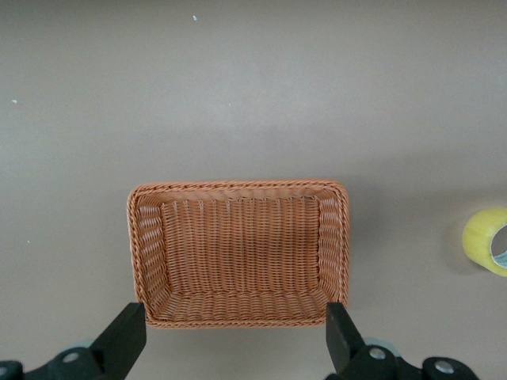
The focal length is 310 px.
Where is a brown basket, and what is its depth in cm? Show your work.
Pixel: (231, 253)
Edge pixels: (132, 255), (347, 252)
Span in the image = sqrt((347 - 132)**2 + (255 - 252)**2) = 215 px
Physical span ~ 33.9 cm
Depth = focal length * physical span / span in the image = 310 * 33.9 / 215 = 48.9 cm
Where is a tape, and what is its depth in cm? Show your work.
Pixel: (483, 227)
Edge pixels: (484, 209), (484, 267)
Span in the image = 267 - 209 = 58 px
Physical span ~ 9.8 cm
Depth = focal length * physical span / span in the image = 310 * 9.8 / 58 = 52.4 cm
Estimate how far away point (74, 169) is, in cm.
52.8
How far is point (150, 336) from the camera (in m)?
0.576
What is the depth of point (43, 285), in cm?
56.1
